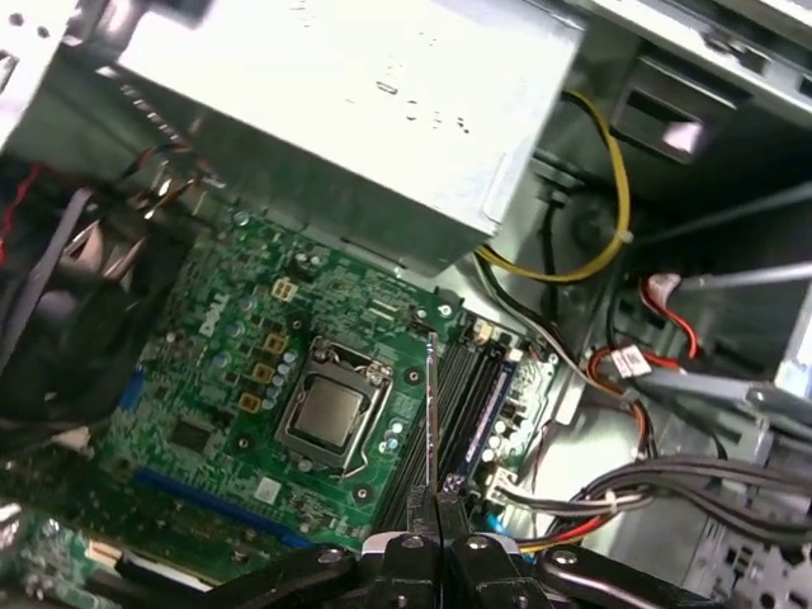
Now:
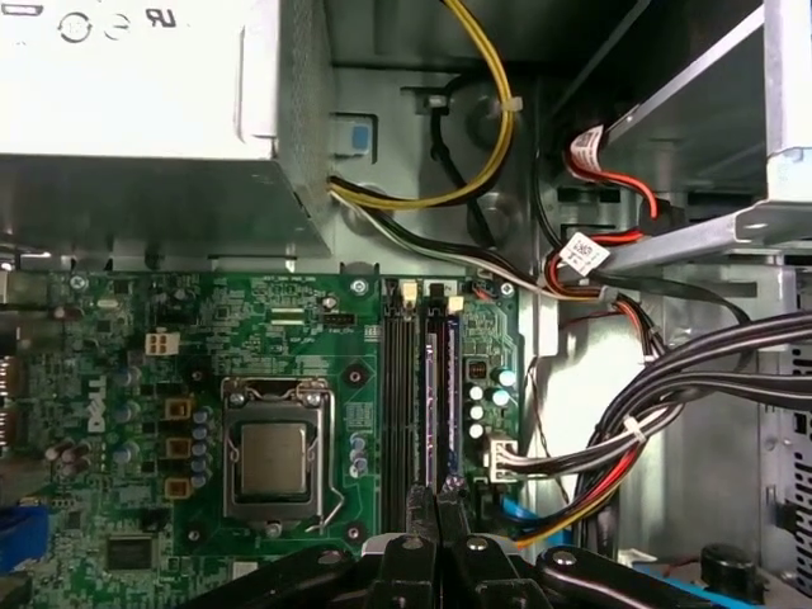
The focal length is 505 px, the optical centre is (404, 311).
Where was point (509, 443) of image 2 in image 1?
[510, 474]
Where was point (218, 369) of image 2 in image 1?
[314, 327]
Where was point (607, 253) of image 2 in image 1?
[649, 369]
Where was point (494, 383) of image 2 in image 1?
[514, 426]
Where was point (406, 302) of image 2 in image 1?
[478, 338]
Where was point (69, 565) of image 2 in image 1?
[142, 425]
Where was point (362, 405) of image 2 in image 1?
[409, 399]
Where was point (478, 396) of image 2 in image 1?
[500, 430]
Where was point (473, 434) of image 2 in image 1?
[484, 457]
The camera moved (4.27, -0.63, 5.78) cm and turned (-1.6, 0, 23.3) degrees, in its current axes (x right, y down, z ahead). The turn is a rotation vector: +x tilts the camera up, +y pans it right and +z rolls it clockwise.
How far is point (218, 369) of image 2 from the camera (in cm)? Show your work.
Same point in image 1: (314, 327)
Lens distortion: small
Without the rotation = (314, 327) rotated by (1.6, 0, -23.3) degrees = (325, 348)
Parallax in x = 325 - 218 = 107 px
Pixels from centre = 325 - 404 = -79 px
Depth = (focal length * move right - pixels from centre * move ahead) / parallax = (505 * 4.27 - (-79) * 5.78) / 107 = (2156.35 - (-456.62)) / 107 = 2612.97 / 107 = 24.4 cm
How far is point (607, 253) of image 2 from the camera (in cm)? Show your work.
Same point in image 1: (649, 369)
Lens distortion: small
Without the rotation = (649, 369) rotated by (1.6, 0, -23.3) degrees = (649, 254)
Parallax in x = 649 - 607 = 42 px
Pixels from centre = 649 - 404 = 245 px
Depth = (focal length * move right - pixels from centre * move ahead) / parallax = (505 * 4.27 - 245 * 5.78) / 42 = (2156.35 - 1416.1) / 42 = 740.25 / 42 = 17.6 cm
